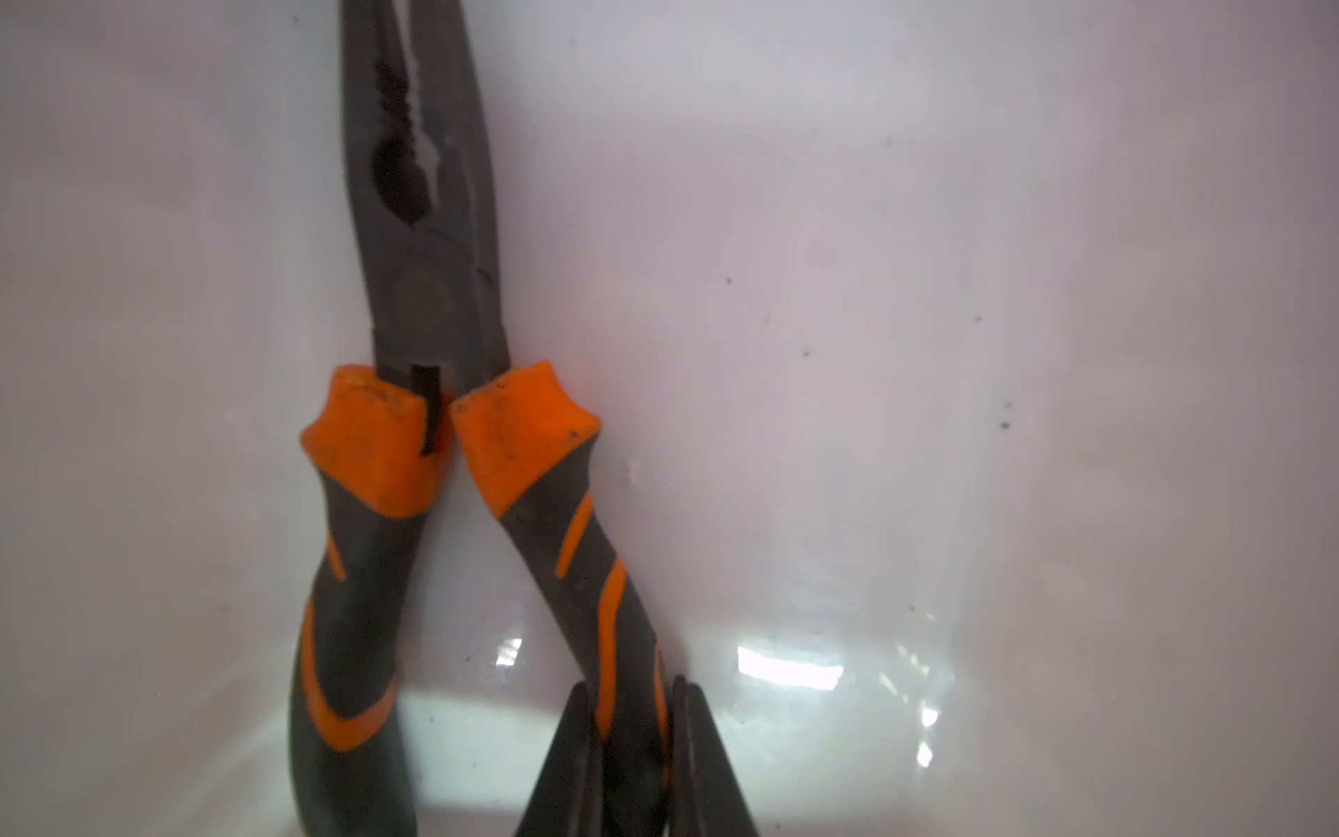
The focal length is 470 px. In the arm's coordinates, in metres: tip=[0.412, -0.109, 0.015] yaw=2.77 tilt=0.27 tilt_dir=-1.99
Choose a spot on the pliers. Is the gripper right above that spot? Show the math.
Pliers: pixel (634, 771)
Going straight down, the gripper lands at: (654, 699)
Gap right in the picture ≈ -0.003 m
Gap up in the picture ≈ 0.003 m
Picture right, in the arm's axes = (cos(yaw), sin(yaw)) = (cos(2.77), sin(2.77)) = (-0.932, 0.363)
Picture up, in the arm's axes = (-sin(yaw), cos(yaw)) = (-0.363, -0.932)
Move = gap right * picture right + gap up * picture up = -0.003 * (-0.932, 0.363) + 0.003 * (-0.363, -0.932) = (0.002, -0.004) m
Target = tip + move = (0.412, -0.109) + (0.002, -0.004) = (0.414, -0.113) m
Length of the move = sqrt(0.002^2 + (-0.004)^2) = 0.004 m
Lined up (within 0.02 m)? 0.004 < 0.02, so yes
